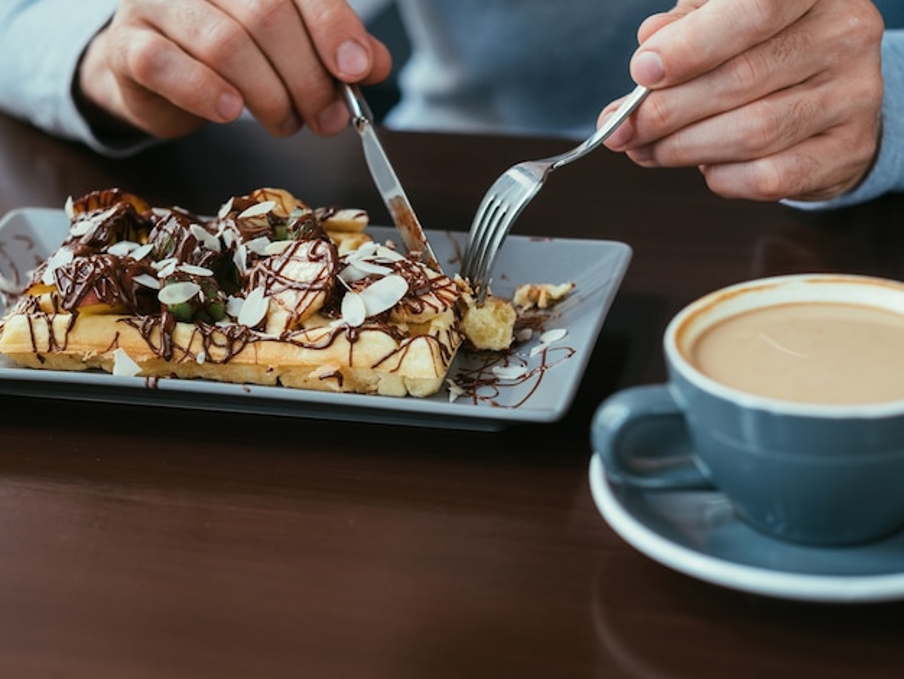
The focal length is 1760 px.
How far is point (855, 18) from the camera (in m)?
0.823
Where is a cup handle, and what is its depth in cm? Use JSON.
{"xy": [647, 441], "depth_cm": 61.4}
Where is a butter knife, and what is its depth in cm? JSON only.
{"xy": [387, 179], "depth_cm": 84.4}
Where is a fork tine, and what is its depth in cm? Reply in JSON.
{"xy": [478, 234], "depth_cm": 78.1}
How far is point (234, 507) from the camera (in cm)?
64.5
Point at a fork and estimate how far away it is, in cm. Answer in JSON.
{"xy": [520, 195], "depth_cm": 78.2}
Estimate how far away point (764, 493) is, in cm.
57.7
